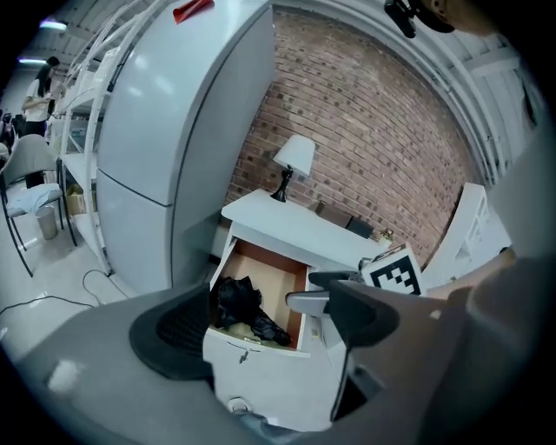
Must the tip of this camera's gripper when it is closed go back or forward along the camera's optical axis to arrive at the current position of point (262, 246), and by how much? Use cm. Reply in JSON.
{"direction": "forward", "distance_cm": 30.1}

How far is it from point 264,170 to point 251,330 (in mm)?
851

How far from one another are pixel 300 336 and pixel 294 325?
5.1 centimetres

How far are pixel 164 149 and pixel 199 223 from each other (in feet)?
1.37

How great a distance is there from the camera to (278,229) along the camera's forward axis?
0.38 meters

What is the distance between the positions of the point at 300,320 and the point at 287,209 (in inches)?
18.07

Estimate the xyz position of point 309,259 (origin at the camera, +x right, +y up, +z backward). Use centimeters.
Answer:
(10.8, -12.7, -41.3)

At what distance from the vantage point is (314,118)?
2.372ft

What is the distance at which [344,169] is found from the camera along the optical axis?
82.2 centimetres

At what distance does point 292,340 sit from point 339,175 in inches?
37.16

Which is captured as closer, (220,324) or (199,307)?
(199,307)

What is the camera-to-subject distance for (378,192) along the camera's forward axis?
2.820ft

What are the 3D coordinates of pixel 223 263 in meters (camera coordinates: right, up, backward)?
(-0.159, -0.130, -0.370)

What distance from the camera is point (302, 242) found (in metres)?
0.36

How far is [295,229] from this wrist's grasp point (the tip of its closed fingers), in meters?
0.34

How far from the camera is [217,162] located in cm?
53.6

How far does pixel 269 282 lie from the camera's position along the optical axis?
486 mm

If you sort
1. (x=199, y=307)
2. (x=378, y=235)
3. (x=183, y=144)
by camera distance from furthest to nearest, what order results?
(x=378, y=235), (x=183, y=144), (x=199, y=307)

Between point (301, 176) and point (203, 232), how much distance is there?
2.346 feet

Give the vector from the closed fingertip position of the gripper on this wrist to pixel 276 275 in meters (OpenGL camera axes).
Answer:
(-0.008, -0.171, -0.408)

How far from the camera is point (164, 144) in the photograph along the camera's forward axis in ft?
0.83

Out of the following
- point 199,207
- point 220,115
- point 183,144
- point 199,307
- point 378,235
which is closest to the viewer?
point 199,307

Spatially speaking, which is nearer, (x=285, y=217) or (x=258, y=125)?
(x=285, y=217)

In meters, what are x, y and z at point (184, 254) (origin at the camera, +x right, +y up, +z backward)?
(-0.439, -0.160, -0.543)

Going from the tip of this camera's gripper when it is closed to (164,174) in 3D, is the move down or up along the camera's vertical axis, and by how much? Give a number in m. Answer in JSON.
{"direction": "up", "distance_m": 0.180}

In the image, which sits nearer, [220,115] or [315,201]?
[220,115]

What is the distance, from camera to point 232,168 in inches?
29.83
